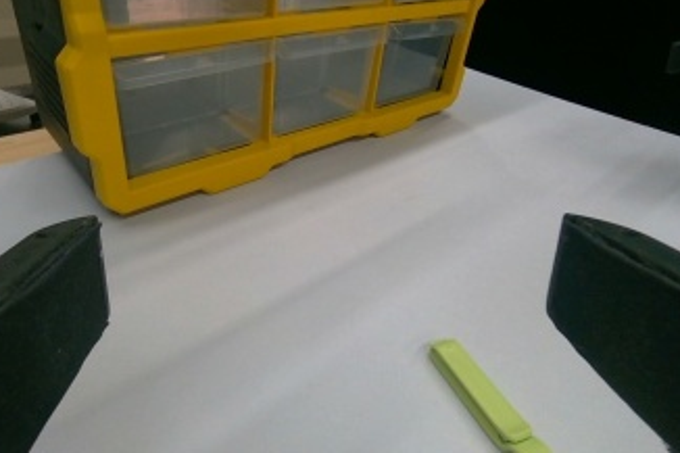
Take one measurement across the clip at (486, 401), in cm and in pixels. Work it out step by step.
Physical size ≈ 1.7 cm
Edges: (471, 415), (500, 390)
Size in the image = √((500 − 471)² + (415 − 390)²) = 38 px
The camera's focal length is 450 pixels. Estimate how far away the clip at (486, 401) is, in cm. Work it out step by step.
Depth = focal length × physical size / size in the image = 450 × 1.7 / 38 = 20.1 cm
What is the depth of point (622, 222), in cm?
34.5
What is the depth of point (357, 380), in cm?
21.8
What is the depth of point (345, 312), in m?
0.255
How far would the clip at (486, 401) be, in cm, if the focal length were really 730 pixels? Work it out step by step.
Depth = focal length × physical size / size in the image = 730 × 1.7 / 38 = 32.7 cm
